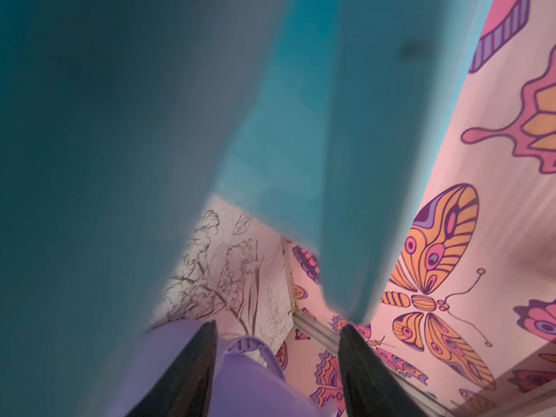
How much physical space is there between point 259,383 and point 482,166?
0.861 feet

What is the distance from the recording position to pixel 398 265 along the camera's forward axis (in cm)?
34.5

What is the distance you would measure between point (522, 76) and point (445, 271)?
21.9 centimetres

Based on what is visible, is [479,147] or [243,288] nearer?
[479,147]

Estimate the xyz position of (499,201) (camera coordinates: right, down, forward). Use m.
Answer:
(0.208, -0.006, 0.217)

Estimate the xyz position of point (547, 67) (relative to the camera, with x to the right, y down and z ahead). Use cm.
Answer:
(17.9, -8.7, 15.2)

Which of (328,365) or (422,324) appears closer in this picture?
(422,324)

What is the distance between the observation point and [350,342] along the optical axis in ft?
0.238

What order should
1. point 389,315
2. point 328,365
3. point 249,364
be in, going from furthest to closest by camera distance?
point 328,365
point 389,315
point 249,364

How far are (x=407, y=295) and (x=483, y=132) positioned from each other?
26.4 cm

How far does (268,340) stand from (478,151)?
0.468m

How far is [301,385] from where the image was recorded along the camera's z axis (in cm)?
56.0

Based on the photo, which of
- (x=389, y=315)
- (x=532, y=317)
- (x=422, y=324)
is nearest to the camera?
(x=532, y=317)

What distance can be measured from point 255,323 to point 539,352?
390mm

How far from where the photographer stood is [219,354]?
19.4 cm

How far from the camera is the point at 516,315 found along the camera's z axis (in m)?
0.277

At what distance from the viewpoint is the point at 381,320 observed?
45.9 centimetres

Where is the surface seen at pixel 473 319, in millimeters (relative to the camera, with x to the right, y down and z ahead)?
(270, 143, 321)

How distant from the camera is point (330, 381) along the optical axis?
56.5cm

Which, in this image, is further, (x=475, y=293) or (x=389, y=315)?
(x=389, y=315)

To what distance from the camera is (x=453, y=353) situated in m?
0.387

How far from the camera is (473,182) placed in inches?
8.65

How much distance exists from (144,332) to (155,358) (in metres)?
0.025
